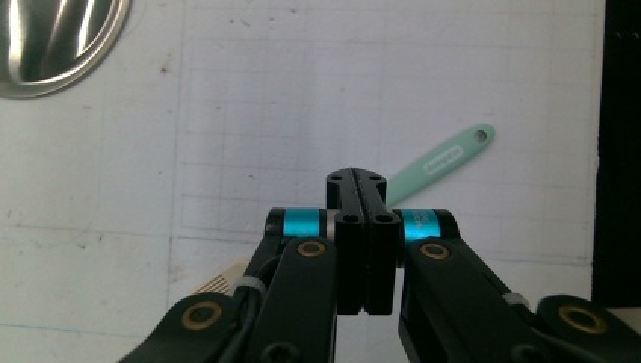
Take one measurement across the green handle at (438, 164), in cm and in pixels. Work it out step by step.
Physical size ≈ 1.6 cm
Opposite edges: (431, 152), (445, 175)
Apparent size = √((445 - 431)² + (175 - 152)²) = 27 px
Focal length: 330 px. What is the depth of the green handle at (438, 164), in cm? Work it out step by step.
Distance = focal length × physical size / apparent size = 330 × 1.6 / 27 = 19.6 cm
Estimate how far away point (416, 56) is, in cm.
19.3
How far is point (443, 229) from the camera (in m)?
0.073
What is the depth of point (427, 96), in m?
0.192
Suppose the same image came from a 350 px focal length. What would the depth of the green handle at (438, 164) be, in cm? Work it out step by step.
Distance = focal length × physical size / apparent size = 350 × 1.6 / 27 = 20.7 cm
